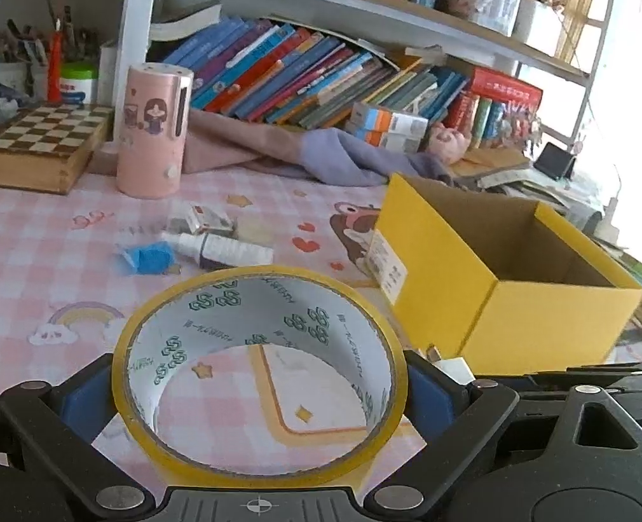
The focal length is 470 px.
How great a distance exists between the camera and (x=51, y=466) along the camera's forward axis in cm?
6.3

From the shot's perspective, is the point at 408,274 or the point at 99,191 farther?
the point at 99,191

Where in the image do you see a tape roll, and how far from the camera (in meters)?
(260,370), 0.374 meters

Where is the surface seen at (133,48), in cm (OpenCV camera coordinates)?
(-28.9, -33.7, 65.3)

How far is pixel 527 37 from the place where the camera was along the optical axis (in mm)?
810

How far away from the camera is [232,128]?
717mm

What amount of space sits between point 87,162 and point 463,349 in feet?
1.798

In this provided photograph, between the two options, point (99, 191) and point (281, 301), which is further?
point (99, 191)

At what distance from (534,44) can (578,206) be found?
0.340 metres

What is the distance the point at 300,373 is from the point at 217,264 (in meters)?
0.155

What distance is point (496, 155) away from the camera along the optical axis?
92.2 centimetres

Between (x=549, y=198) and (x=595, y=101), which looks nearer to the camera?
(x=549, y=198)

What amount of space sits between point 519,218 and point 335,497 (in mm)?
610

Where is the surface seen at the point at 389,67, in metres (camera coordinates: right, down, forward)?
(0.142, -0.379, 0.878)

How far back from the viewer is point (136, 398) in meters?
0.118

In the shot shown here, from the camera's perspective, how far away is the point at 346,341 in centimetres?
15.3

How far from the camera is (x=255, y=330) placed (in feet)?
0.543

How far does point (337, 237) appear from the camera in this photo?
621 mm
